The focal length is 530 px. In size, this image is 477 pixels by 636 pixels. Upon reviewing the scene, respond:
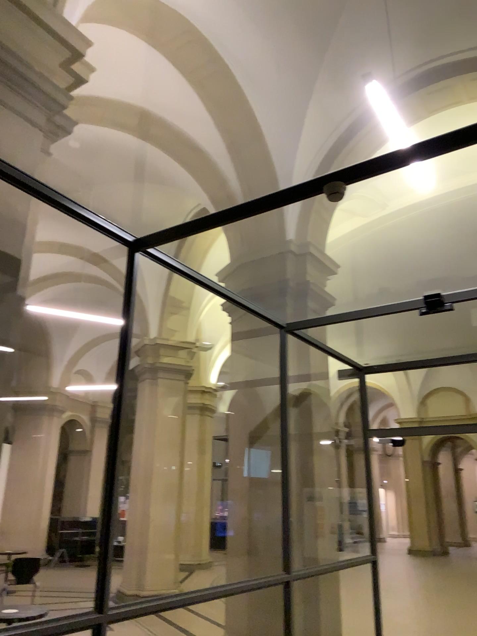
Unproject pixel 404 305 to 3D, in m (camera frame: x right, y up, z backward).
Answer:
(1.37, 0.05, -4.32)

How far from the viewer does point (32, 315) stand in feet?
10.5

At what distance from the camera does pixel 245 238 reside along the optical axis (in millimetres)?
3375

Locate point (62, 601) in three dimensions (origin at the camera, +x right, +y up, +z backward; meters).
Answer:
(-0.87, -1.44, -2.63)

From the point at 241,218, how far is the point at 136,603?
2.19 metres

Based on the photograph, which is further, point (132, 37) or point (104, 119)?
point (104, 119)

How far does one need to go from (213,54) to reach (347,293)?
2.55 meters

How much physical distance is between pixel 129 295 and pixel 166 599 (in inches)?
70.7

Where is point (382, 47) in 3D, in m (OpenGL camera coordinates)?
(0.53, 0.97, -1.93)

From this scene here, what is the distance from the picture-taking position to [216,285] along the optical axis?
4.07 metres

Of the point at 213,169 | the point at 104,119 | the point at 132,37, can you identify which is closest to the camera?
the point at 132,37

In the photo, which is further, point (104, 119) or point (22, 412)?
point (22, 412)

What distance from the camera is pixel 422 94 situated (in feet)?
7.11

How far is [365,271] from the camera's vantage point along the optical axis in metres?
3.81

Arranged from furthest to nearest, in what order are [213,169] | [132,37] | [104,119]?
1. [213,169]
2. [104,119]
3. [132,37]

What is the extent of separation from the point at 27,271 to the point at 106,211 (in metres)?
0.59

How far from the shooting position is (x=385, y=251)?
3498mm

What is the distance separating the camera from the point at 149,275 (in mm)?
3512

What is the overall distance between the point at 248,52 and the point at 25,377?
2.26 metres

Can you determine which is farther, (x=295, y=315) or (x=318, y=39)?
(x=295, y=315)

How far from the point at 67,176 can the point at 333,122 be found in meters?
1.46

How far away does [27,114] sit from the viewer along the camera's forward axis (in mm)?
2324

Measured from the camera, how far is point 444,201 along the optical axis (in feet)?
9.51
